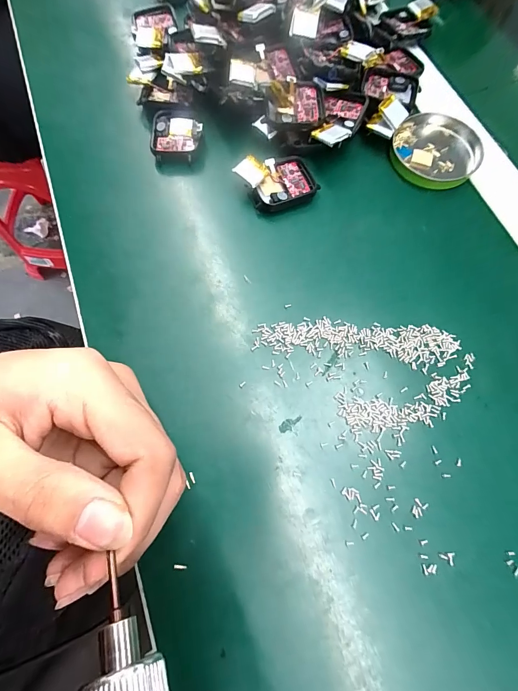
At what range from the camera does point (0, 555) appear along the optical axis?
21.9 centimetres

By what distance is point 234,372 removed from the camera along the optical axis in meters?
0.20

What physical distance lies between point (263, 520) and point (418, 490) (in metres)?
0.09

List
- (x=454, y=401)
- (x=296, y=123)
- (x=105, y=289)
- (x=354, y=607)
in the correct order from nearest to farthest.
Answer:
(x=354, y=607) < (x=454, y=401) < (x=105, y=289) < (x=296, y=123)

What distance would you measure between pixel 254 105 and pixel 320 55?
6.5 cm

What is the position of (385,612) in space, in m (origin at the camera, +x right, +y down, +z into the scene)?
(0.063, 0.133, 0.167)

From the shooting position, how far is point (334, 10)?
0.888 feet

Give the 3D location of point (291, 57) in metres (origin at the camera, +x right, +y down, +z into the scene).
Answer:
(0.025, -0.224, 0.261)

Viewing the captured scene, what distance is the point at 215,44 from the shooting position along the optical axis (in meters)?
0.25

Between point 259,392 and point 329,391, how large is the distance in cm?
4.2

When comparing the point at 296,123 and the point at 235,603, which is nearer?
the point at 235,603

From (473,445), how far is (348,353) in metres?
0.09

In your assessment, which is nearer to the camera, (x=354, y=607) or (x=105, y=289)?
(x=354, y=607)

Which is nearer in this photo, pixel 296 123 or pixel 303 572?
pixel 303 572

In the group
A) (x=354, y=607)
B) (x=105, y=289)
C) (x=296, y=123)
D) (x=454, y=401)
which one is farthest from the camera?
(x=296, y=123)

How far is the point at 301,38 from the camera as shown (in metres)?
0.25

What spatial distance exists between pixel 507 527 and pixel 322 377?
0.12 meters

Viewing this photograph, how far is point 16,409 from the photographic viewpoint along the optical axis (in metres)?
0.11

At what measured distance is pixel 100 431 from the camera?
11.3cm

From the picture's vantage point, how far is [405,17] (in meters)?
0.31

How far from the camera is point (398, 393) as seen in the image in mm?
200

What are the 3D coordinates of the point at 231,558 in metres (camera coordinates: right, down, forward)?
(-0.014, 0.112, 0.175)

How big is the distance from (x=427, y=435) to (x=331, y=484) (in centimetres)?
6.3
